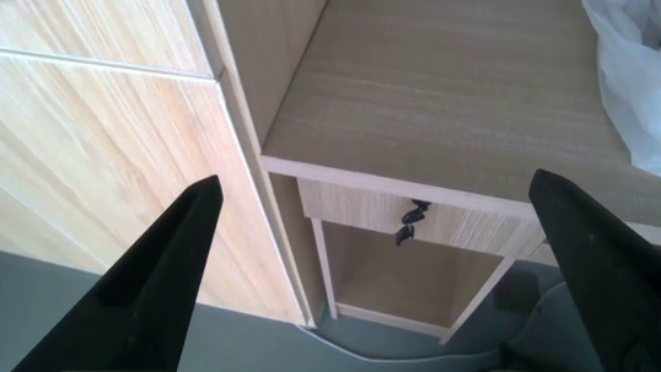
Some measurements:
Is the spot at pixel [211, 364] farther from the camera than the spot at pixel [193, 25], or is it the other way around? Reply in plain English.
Farther: the spot at pixel [211, 364]
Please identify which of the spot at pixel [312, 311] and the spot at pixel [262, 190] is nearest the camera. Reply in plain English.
The spot at pixel [262, 190] is closer.
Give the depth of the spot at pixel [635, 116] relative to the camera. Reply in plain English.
Approximately 36.7 centimetres.
